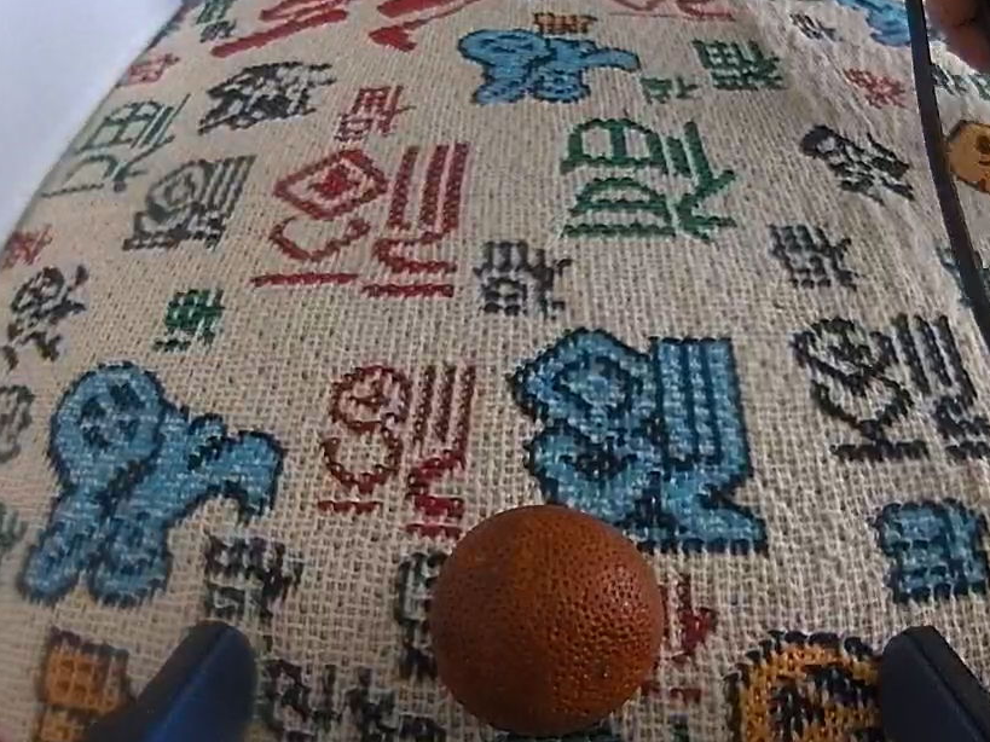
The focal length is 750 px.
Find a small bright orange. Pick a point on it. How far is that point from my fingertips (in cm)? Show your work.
Where the fingertips would meet: at (561, 614), depth ~ 13.1 cm
Small bright orange: at (549, 621), depth ~ 9.0 cm
Forward = object depth - fingertip depth = 9.0 - 13.1 = -4.1 cm
Right of the fingertips ~ -0.1 cm
Down from the fingertips ~ -1.0 cm
Distance = sqrt(forward**2 + right**2 + down**2) = sqrt((-4.1)**2 + (-0.1)**2 + (-1.0)**2) = 4.2 cm
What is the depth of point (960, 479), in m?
0.13
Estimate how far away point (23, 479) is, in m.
0.13
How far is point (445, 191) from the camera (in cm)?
18.5
